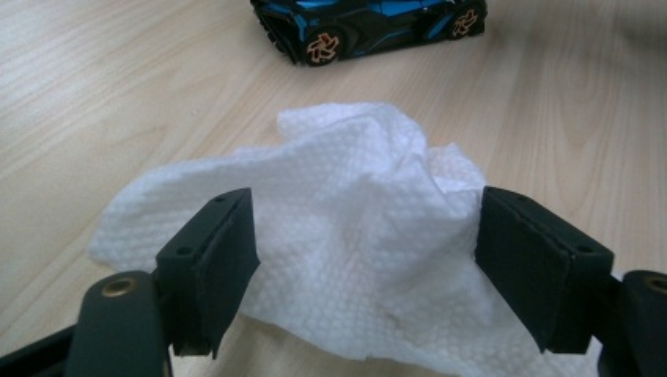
(1) From the spot at pixel 189,349, how far is the spot at pixel 427,55 in centimetres? No need to be exact.
Solution: ~18 centimeters
(2) Is the spot at pixel 427,55 farther from the camera than the spot at pixel 189,349, or is it the other way around?
Solution: That would be the spot at pixel 427,55.
(3) Quick one: depth of the spot at pixel 343,74 in centimetres? No need to be exact.
Solution: Close to 17 centimeters.
(4) What's the camera depth reading for the spot at pixel 107,214 in centimetres? No need to be exact.
Solution: The spot at pixel 107,214 sits about 10 centimeters away.
(5) What's the distance to the spot at pixel 19,289 from the camera position in centimetres? No need to be exact.
Solution: Approximately 10 centimeters.
